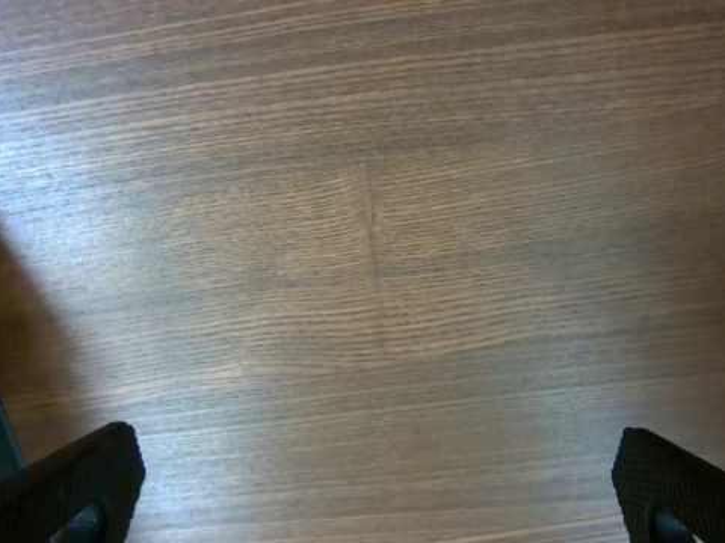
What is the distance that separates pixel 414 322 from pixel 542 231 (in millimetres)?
77

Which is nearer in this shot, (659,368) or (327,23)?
(327,23)

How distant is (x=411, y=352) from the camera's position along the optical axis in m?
0.253

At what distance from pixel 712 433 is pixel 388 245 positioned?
211 mm

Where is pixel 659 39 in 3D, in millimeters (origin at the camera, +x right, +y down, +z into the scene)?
(133, -104, 212)

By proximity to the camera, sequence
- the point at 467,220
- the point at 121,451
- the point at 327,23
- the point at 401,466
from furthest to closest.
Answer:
the point at 401,466
the point at 467,220
the point at 327,23
the point at 121,451

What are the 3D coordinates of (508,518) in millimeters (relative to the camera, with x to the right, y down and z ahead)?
(85, 143, 281)

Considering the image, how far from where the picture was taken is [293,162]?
22.9 cm

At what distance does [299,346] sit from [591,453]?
6.80 inches

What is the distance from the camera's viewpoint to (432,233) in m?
0.237

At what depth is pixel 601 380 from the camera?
0.257m

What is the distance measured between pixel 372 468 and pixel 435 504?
0.044 meters

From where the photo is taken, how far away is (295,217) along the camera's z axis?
236 mm

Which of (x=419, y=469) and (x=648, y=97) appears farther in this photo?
(x=419, y=469)

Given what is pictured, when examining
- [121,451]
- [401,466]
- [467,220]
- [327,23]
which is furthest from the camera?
[401,466]

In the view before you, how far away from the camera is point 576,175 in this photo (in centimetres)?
22.8

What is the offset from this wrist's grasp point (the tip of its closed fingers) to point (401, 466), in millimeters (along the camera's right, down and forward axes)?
(19, 74, 177)

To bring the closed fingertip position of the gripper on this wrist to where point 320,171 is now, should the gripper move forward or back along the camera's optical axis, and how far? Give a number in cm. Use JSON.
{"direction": "forward", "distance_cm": 13.5}

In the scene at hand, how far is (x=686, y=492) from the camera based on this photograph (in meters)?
0.072

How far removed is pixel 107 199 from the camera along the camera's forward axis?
0.234m

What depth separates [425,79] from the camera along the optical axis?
0.218m

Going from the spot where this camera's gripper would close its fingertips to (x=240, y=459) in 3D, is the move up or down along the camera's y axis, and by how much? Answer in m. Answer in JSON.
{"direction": "down", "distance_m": 0.069}

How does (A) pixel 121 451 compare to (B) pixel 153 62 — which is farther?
(B) pixel 153 62

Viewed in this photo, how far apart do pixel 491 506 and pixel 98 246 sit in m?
0.253

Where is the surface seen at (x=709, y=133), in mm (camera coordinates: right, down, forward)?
(163, -65, 222)

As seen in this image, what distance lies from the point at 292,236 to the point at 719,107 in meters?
0.209

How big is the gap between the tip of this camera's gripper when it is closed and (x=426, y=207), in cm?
15.6
